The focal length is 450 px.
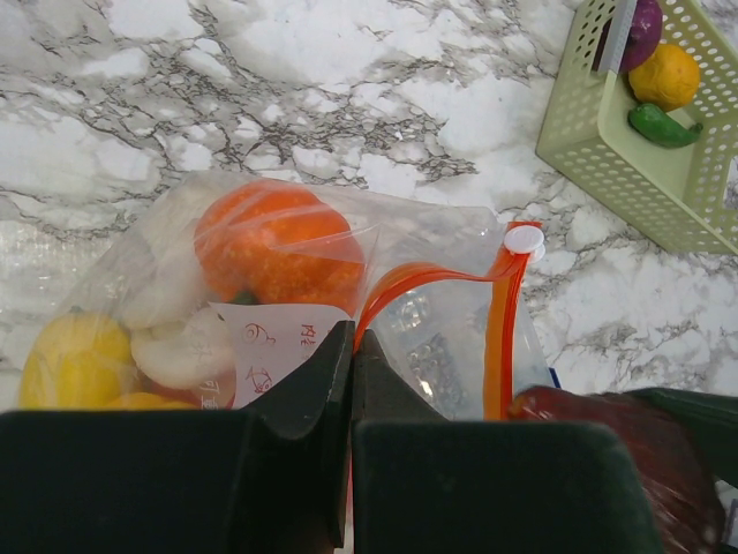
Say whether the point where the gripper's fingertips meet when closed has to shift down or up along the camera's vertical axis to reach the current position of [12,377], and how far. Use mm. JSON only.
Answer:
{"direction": "down", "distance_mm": 39}

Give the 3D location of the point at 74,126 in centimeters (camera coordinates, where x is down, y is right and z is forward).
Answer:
(-9.9, -18.9, 28.3)

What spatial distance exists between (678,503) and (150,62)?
14.18 inches

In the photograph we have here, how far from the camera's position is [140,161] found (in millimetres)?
300

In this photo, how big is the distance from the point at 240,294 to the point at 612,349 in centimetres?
48.8

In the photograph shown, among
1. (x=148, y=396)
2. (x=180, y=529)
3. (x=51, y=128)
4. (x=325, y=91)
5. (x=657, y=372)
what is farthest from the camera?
(x=657, y=372)

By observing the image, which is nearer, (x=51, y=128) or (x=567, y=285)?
(x=51, y=128)

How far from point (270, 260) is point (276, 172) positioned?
0.164 m

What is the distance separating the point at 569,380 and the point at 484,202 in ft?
0.739

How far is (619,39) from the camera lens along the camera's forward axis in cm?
41.0

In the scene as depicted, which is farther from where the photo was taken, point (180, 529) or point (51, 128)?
point (51, 128)

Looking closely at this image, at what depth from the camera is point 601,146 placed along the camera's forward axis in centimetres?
41.1

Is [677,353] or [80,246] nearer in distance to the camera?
[80,246]

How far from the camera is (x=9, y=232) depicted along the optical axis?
0.268 m

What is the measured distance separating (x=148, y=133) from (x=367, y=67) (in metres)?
0.185

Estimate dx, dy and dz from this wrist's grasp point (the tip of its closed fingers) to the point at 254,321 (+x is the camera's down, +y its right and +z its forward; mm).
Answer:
(-2, -43, 40)

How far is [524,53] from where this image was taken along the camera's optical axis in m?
0.466

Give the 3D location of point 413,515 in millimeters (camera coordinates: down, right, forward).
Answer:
(15, 3, 29)

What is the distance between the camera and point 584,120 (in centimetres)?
41.5

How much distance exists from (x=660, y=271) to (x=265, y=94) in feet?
1.748

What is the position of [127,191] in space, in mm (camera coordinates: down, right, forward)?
(-61, -162, 297)

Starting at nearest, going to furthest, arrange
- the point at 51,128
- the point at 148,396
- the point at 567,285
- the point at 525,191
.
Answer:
the point at 148,396 < the point at 51,128 < the point at 525,191 < the point at 567,285

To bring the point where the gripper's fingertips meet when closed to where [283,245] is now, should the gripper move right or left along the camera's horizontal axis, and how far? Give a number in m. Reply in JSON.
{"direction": "left", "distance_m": 0.033}

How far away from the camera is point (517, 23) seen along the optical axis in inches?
18.15

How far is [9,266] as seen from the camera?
0.268m

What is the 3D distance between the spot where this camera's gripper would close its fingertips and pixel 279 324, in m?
0.048

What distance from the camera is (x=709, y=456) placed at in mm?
126
